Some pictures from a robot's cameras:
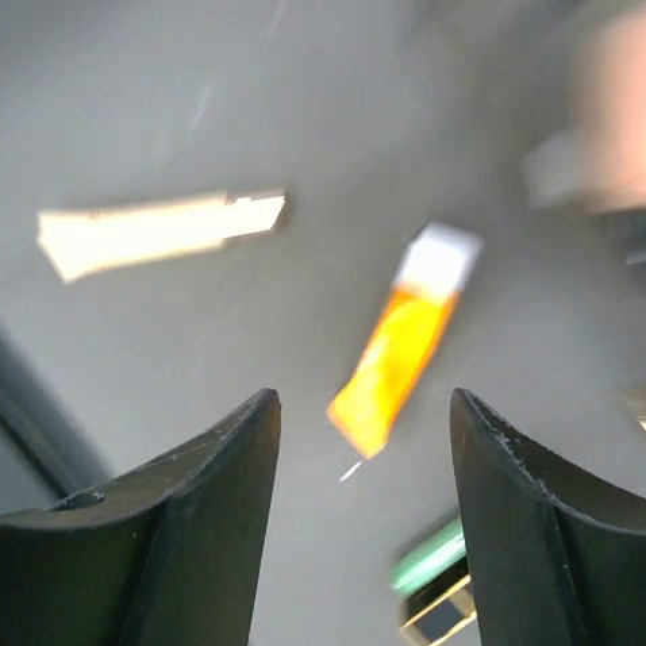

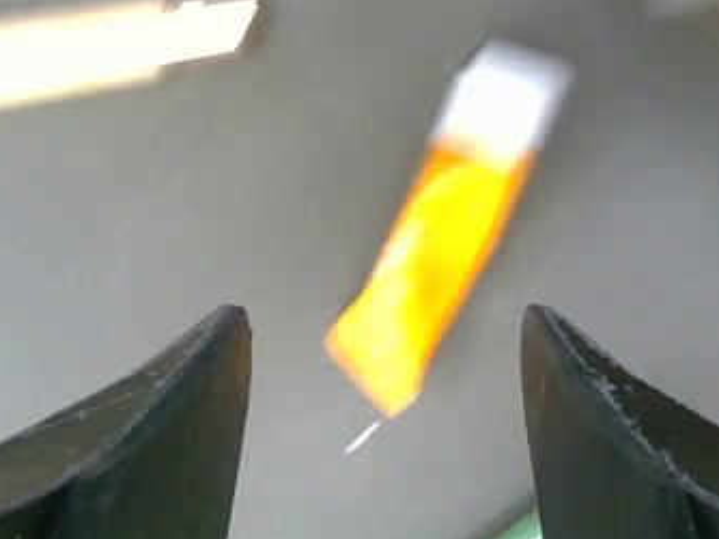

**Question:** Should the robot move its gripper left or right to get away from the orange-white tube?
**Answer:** Left.

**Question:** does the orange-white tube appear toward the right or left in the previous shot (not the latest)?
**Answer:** Right.

